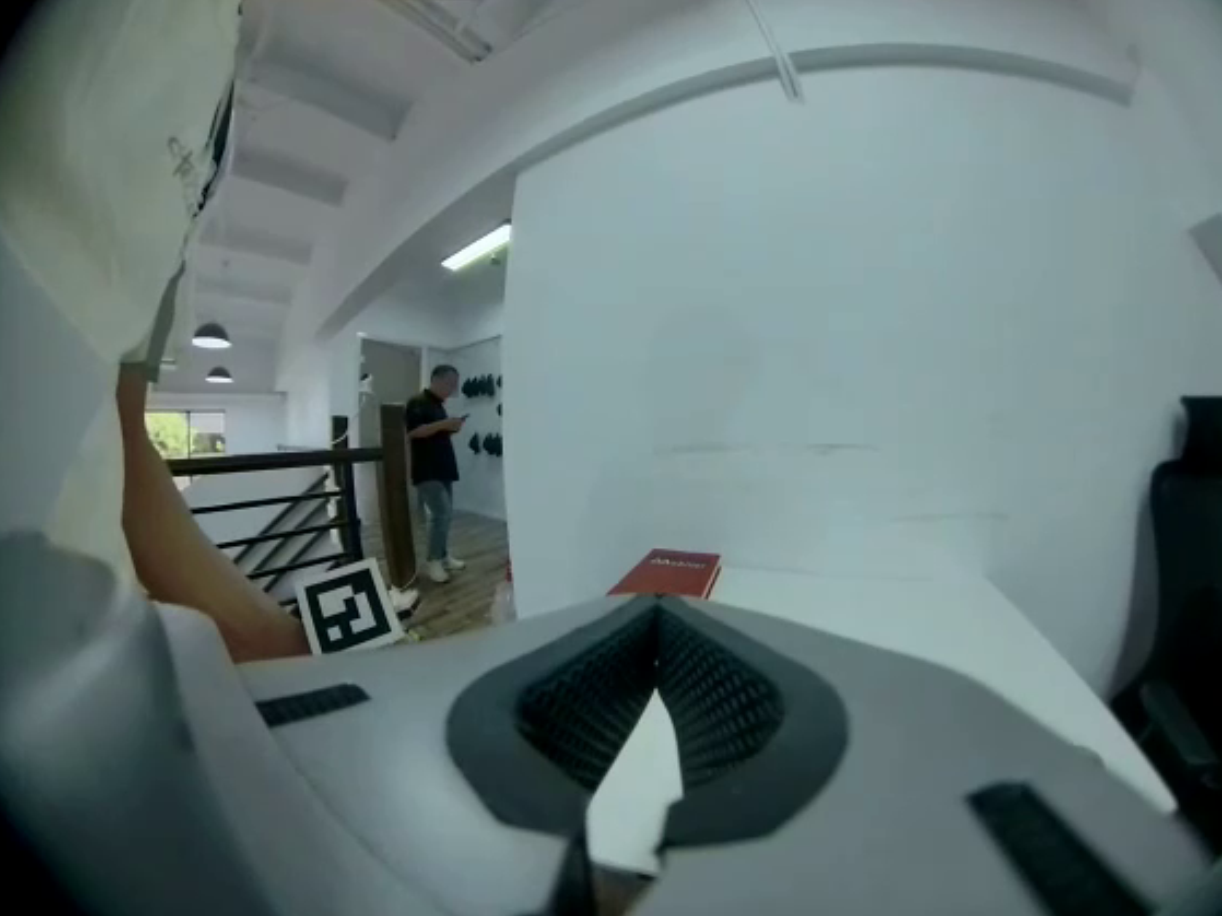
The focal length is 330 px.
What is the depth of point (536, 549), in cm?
101.1
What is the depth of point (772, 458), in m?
0.699
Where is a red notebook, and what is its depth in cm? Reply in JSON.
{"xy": [665, 573], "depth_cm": 65.3}
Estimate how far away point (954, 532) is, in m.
0.535
